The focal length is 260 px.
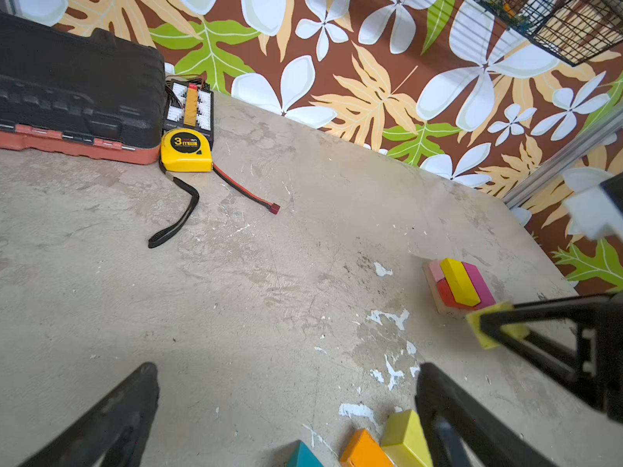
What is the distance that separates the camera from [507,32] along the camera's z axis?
0.525 meters

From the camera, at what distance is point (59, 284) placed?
0.615 feet

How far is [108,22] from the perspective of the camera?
16.22 inches

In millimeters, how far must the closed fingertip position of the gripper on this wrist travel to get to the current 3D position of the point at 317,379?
165

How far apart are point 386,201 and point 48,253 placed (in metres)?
0.471

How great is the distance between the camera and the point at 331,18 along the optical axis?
0.462 meters

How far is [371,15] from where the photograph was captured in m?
0.469

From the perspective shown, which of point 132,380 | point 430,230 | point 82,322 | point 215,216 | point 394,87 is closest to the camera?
point 132,380

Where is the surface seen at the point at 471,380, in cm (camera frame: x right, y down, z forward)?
(18.5, 16.1, 32.8)

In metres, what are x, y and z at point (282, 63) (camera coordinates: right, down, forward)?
(-0.059, -0.308, 0.499)

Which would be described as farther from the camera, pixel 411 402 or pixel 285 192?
pixel 285 192

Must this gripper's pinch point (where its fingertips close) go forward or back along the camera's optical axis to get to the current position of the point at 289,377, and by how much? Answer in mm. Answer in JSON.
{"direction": "forward", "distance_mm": 136}

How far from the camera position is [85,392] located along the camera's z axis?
0.529ft

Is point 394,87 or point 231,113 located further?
point 394,87

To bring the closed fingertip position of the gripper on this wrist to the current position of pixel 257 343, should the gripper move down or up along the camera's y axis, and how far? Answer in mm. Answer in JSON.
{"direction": "down", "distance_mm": 43}

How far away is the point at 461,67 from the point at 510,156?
31.1 cm

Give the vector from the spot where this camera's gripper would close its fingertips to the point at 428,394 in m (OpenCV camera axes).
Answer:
(0.048, 0.000, -0.002)

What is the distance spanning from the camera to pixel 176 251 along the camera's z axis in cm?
24.9

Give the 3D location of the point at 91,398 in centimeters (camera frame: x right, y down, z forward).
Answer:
(-14.6, 10.3, 16.1)

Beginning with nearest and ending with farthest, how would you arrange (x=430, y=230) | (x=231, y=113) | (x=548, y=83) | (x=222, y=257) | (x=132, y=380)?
(x=132, y=380) < (x=222, y=257) < (x=231, y=113) < (x=430, y=230) < (x=548, y=83)

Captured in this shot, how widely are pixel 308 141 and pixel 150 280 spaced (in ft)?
1.253

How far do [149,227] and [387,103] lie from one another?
0.538m

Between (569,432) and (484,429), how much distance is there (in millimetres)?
428

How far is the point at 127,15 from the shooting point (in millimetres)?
410

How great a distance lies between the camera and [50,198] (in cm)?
22.1

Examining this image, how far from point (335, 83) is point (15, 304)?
1.854 feet

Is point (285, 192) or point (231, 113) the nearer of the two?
point (285, 192)
